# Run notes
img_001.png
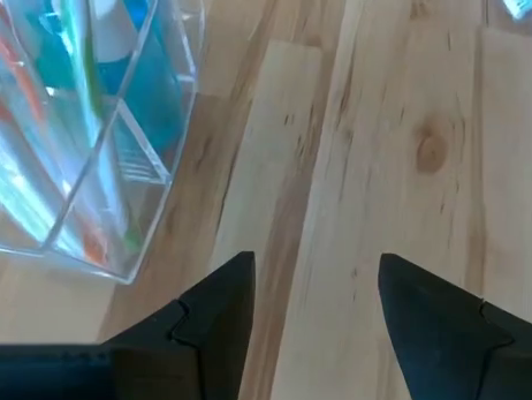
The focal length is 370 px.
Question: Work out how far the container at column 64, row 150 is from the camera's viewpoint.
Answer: 5.3in

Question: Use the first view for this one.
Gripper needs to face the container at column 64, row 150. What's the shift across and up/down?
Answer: left 3.5in; up 1.2in

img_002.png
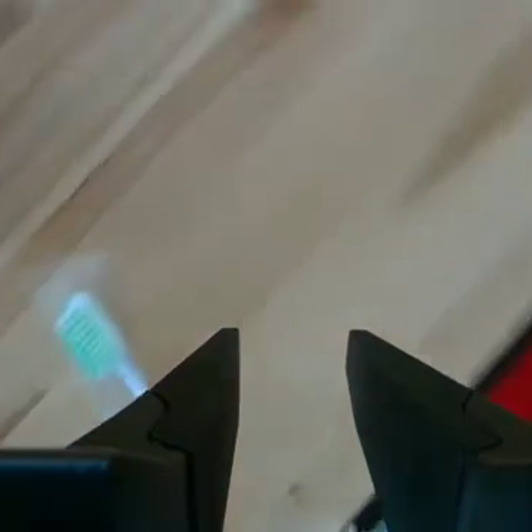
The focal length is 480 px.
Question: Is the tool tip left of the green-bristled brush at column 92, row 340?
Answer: no

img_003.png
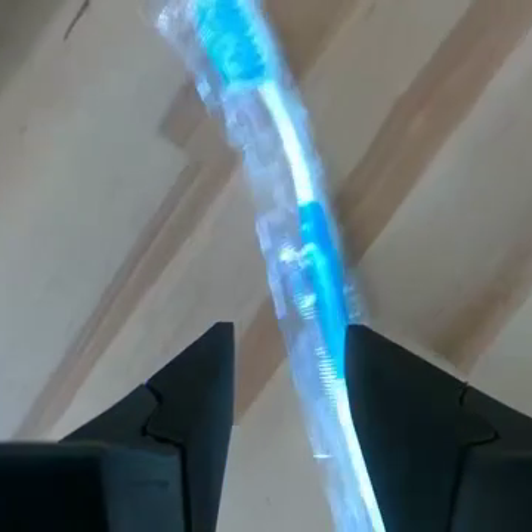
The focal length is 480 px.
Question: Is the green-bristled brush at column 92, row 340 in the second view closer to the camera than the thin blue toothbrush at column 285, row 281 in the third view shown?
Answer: no

